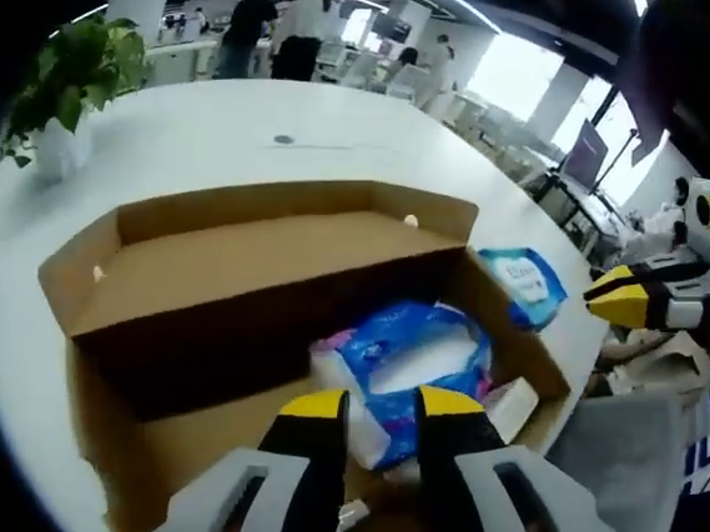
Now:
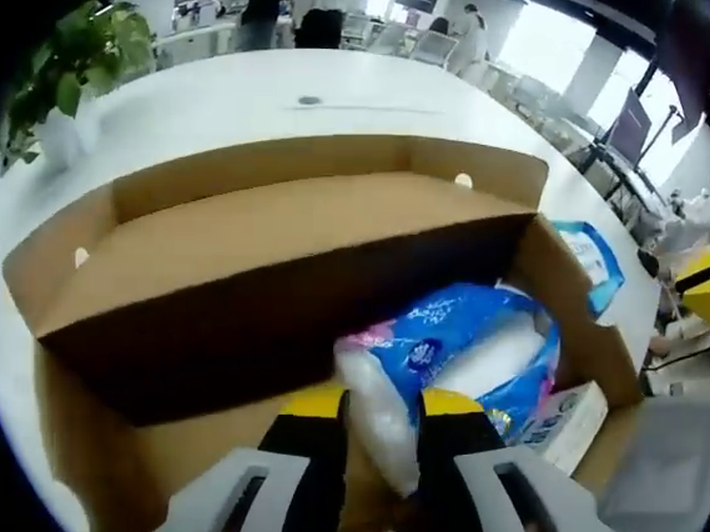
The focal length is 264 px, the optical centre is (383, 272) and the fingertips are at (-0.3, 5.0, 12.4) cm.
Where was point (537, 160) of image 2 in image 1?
[469, 204]
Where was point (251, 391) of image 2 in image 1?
[243, 389]
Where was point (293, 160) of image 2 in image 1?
[272, 201]
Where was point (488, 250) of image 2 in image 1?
[429, 276]
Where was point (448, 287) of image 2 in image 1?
[397, 305]
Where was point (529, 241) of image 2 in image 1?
[462, 270]
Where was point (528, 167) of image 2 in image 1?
[461, 210]
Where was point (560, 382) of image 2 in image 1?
[496, 380]
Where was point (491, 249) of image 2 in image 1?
[431, 275]
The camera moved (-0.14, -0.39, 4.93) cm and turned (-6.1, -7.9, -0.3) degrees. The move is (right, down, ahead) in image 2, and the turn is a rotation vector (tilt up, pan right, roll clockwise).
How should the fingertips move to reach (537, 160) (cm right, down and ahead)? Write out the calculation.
Same point in image 1: (469, 204)
Lens distortion: too large to triangulate
Depth ≈ 15.0 cm
Right of the camera ≈ 10.8 cm
Down from the camera ≈ -7.9 cm
From the fingertips = (right, down, depth) − fingertips = (10.8, -7.9, 15.0) − (-0.3, 5.0, 12.4) = (11.1, -12.9, 2.6) cm
Between the fingers? no
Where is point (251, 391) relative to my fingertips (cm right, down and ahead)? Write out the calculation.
Same point in image 1: (243, 389)
Lens distortion: too large to triangulate
Depth ≈ 12.9 cm
Right of the camera ≈ -7.7 cm
Down from the camera ≈ 6.9 cm
From the fingertips = (right, down, depth) − fingertips = (-7.7, 6.9, 12.9) − (-0.3, 5.0, 12.4) = (-7.4, 1.9, 0.5) cm
Between the fingers? no
